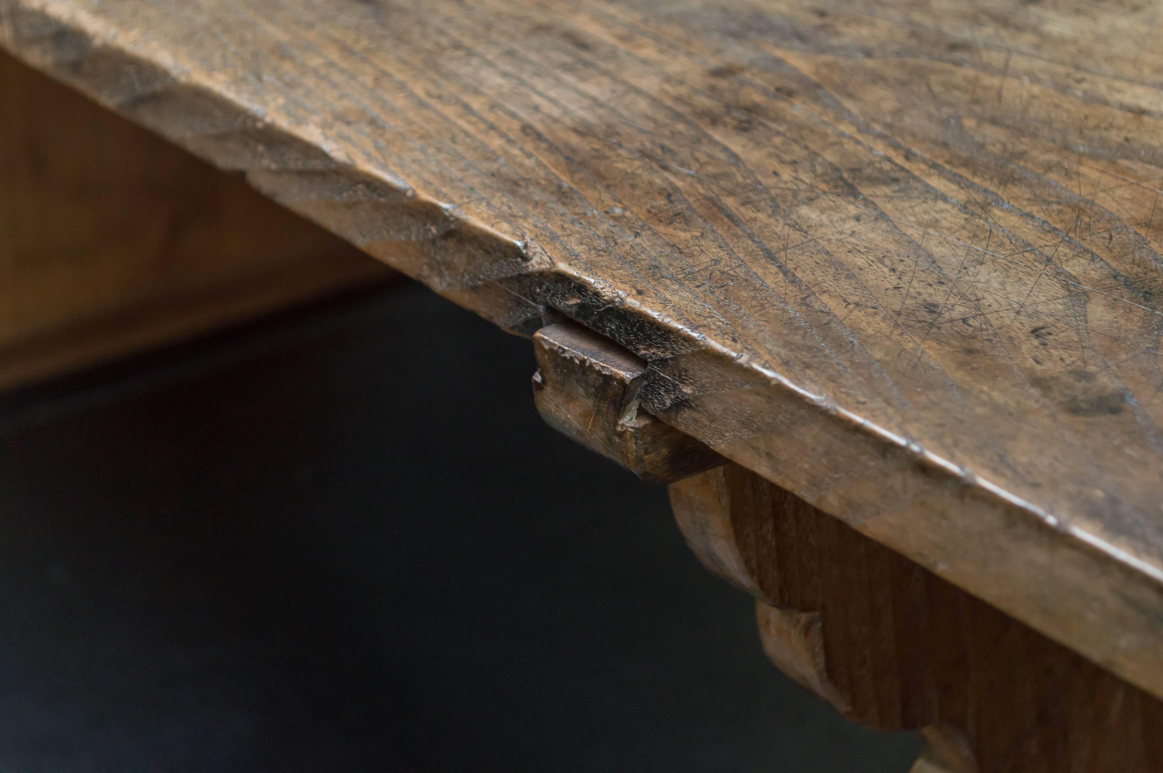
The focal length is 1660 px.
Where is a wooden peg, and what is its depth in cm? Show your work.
Position in the image: (610, 406)
Edge pixels: (533, 338), (689, 476)
Span in pixels = sqrt((689 - 533)**2 + (476 - 338)**2) = 208 px
True span ~ 5.5 cm
Depth = focal length * true span / span in pixels = 1660 * 5.5 / 208 = 43.9 cm
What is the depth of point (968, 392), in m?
0.39
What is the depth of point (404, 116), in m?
0.54
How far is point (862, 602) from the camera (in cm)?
53.9
